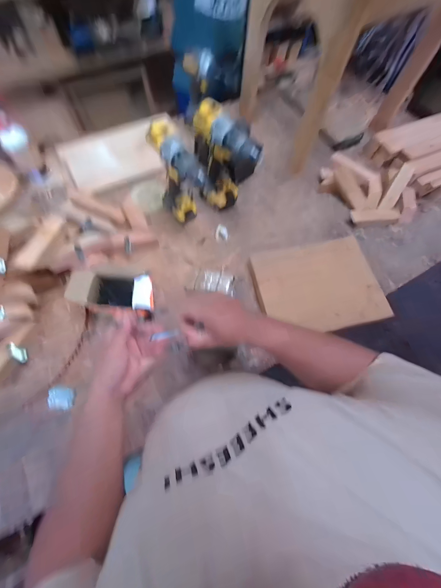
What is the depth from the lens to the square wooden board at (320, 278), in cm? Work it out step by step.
Edge pixels: (256, 301), (376, 279)
True span parallel to the image plane: about 34.1 cm
Apparent span = sqrt((376 - 256)^2 + (301 - 279)^2) = 122 px
Focal length: about 240 px
Distance = focal length * true span / apparent span = 240 * 34.1 / 122 = 67.1 cm
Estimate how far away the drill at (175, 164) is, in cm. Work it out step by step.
Edge pixels: (151, 123), (196, 215)
True span parallel to the image plane: about 28.0 cm
Apparent span = sqrt((196 - 151)^2 + (215 - 123)^2) = 102 px
Distance = focal length * true span / apparent span = 240 * 28.0 / 102 = 65.9 cm
